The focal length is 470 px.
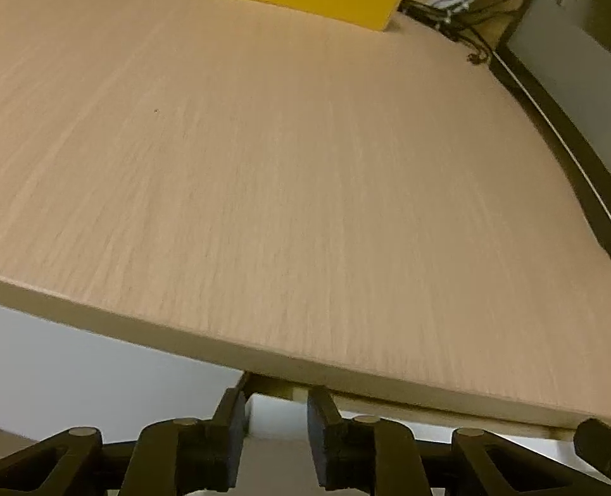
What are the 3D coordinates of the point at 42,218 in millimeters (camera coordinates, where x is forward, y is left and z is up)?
(153, 97, 13)

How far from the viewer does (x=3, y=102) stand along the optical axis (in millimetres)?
185

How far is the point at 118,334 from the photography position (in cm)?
14.9

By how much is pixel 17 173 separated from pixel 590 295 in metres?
0.333

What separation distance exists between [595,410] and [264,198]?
20.2cm

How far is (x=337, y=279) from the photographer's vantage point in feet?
0.638

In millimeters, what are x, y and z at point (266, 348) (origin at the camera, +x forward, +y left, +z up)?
(158, 13, -34)

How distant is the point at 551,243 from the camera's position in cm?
28.9

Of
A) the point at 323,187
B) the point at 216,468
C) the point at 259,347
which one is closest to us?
the point at 216,468

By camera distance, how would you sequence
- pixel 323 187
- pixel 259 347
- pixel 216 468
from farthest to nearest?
pixel 323 187 → pixel 259 347 → pixel 216 468

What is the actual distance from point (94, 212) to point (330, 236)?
102 mm

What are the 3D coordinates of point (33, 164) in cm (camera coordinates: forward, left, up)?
(16.8, 11.2, 3.8)

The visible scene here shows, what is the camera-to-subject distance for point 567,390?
20.3cm

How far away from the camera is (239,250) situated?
184 millimetres

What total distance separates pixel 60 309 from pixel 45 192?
0.052 m

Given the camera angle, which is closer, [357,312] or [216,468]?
[216,468]

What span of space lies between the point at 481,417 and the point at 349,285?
8.5cm

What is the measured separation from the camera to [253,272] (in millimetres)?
180

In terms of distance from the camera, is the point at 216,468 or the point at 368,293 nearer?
the point at 216,468

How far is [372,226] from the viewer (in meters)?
0.227

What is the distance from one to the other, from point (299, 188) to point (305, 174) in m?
0.012

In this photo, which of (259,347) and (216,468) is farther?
(259,347)

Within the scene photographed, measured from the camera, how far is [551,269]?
26.8 centimetres
